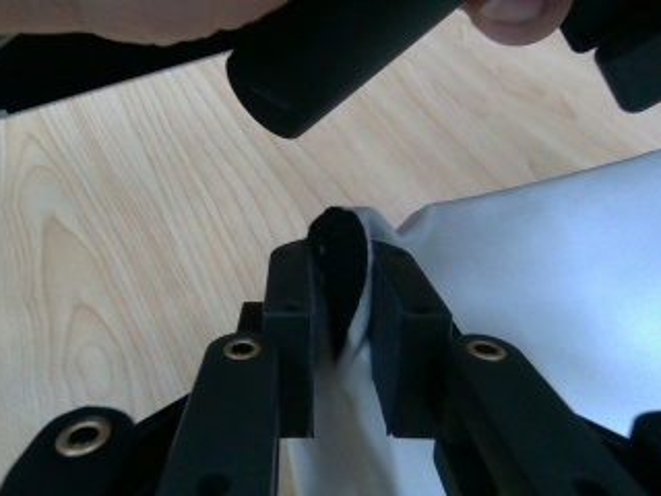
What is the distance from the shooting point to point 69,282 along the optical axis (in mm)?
188

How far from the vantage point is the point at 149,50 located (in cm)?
30.4

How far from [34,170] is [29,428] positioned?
142 mm

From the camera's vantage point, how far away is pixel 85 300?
183mm

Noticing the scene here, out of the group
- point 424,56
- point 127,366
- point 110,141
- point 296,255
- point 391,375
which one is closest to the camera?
point 391,375

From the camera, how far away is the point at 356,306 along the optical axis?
0.094 meters

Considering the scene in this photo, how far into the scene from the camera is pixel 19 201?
0.216 m

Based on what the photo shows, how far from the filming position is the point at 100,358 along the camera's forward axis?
0.168m

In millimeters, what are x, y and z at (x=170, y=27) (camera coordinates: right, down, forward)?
(-22, -30, 59)

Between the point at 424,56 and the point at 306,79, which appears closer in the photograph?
the point at 306,79

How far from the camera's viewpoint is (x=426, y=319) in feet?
0.245

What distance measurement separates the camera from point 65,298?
18.3 centimetres

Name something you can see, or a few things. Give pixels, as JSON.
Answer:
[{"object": "cloth", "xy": [581, 280]}]

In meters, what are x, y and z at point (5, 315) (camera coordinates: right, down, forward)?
(-0.137, 0.028, 0.177)

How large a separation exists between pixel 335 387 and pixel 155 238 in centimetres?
14.5

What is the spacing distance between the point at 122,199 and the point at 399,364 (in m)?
0.189

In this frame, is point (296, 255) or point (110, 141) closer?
point (296, 255)
